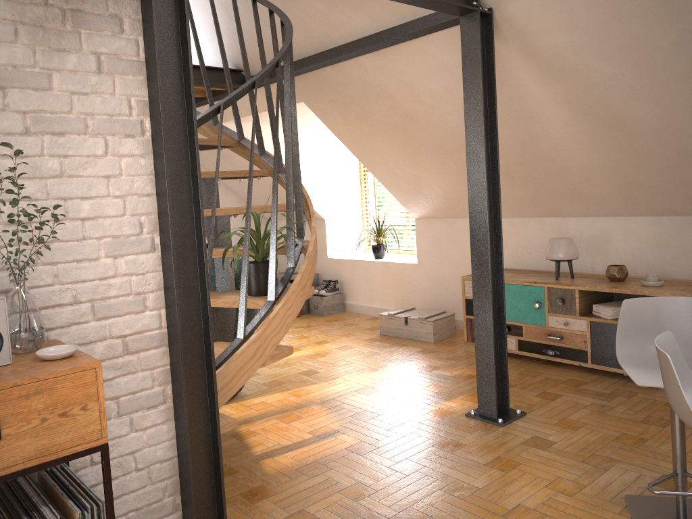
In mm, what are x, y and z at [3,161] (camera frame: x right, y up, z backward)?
(-1082, 228, -1888)

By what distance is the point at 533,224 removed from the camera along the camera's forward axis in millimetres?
5110

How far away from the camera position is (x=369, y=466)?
3022 mm

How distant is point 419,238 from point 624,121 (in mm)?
2698

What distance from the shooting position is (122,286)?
2141 millimetres

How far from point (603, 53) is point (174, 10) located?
237 cm

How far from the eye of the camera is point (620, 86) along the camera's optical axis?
348cm

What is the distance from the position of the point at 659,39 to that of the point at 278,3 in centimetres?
245

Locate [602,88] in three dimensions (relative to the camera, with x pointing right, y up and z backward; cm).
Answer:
(152, 87, -355)

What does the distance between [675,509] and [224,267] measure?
7.82 feet

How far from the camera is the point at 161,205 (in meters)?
2.19

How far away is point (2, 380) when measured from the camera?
59.6 inches

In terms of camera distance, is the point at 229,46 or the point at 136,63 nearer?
the point at 136,63

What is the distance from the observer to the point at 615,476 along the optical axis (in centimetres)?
277

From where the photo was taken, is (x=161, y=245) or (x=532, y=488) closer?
(x=161, y=245)

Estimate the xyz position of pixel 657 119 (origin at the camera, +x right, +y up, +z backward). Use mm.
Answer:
(1857, 684, -3566)

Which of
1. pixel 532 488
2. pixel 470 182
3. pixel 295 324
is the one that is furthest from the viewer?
pixel 295 324

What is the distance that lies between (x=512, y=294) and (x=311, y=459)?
222 cm

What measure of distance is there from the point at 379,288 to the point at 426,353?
167cm

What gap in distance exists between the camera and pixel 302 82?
16.2 ft

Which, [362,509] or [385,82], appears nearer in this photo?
[362,509]

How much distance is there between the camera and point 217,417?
2.29m

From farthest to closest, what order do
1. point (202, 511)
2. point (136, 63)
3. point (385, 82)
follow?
point (385, 82) → point (202, 511) → point (136, 63)
